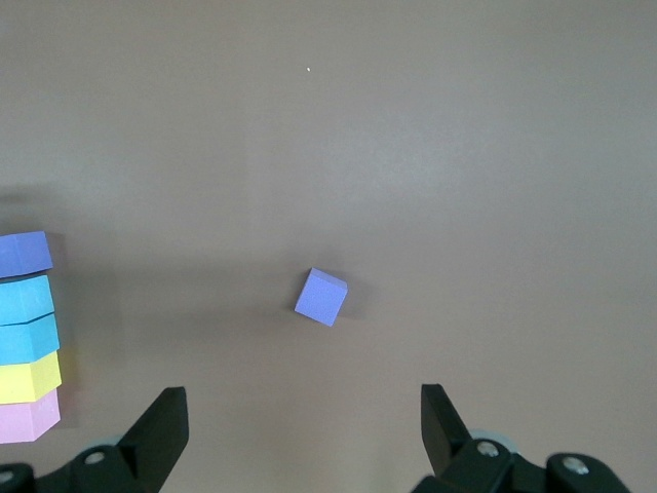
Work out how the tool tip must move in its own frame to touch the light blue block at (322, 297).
Right: 0.003 metres / down: 0.060 metres / forward: 0.413 metres
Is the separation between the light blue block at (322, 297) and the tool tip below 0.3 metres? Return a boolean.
False
